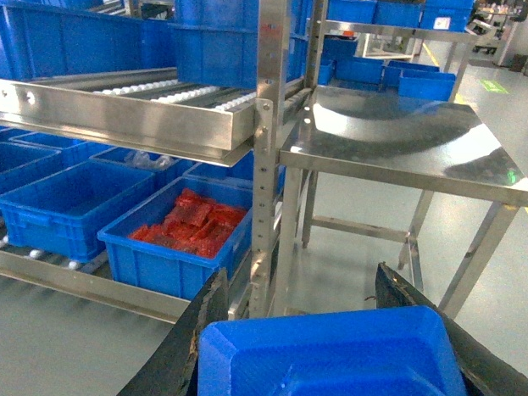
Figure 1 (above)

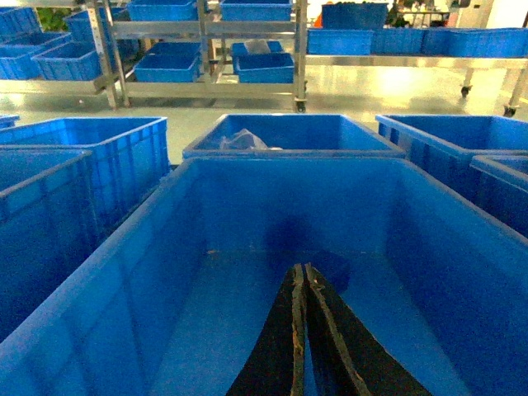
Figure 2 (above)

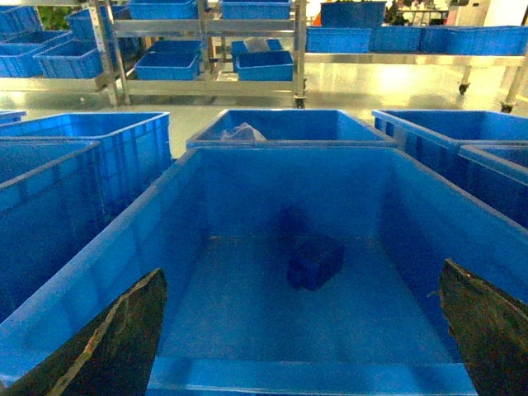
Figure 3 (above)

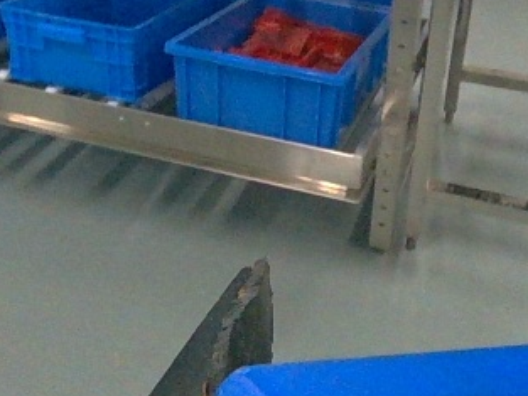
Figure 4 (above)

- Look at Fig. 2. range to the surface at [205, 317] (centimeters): 41
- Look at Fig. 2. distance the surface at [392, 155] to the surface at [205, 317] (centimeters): 34
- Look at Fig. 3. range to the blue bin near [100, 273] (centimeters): 23
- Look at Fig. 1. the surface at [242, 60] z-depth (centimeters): 104
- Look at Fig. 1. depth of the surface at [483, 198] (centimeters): 72
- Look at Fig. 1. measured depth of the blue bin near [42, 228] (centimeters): 106
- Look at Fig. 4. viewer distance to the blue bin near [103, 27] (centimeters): 139
